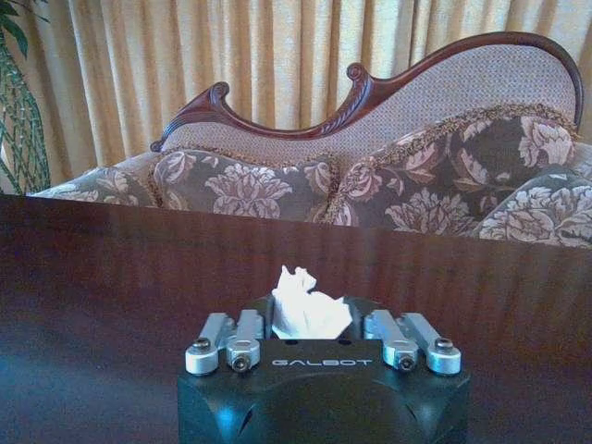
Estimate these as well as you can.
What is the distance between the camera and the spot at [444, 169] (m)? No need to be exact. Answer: 1.15 m
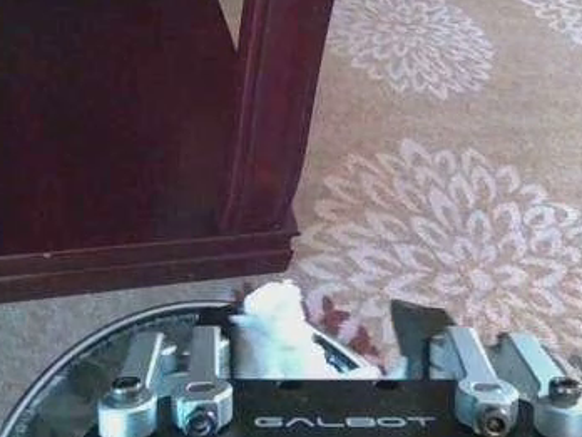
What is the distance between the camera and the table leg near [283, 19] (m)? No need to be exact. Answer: 0.52 m
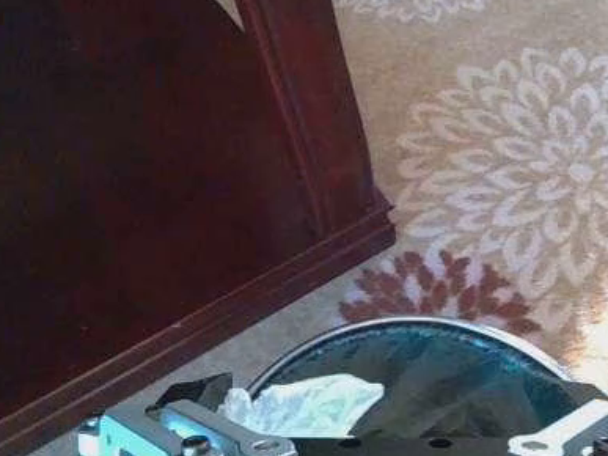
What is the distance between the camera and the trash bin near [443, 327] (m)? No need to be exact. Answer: 0.35 m
